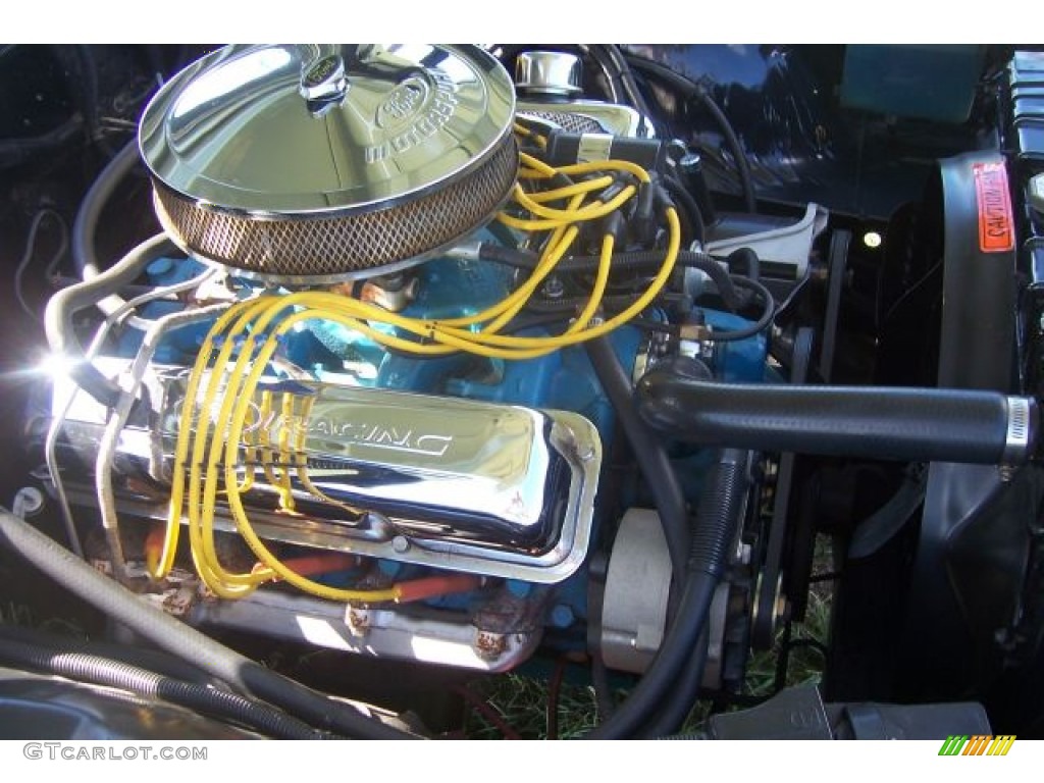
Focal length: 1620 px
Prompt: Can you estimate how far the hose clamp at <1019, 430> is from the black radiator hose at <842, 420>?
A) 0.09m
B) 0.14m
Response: B) 0.14m

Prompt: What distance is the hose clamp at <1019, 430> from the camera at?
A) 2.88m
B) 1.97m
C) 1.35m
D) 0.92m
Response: C) 1.35m

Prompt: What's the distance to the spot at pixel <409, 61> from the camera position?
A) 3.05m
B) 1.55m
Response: B) 1.55m

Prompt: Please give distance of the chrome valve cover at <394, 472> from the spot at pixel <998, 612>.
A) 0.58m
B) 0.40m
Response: A) 0.58m

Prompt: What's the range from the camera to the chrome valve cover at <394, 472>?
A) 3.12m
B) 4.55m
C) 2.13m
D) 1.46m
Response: D) 1.46m

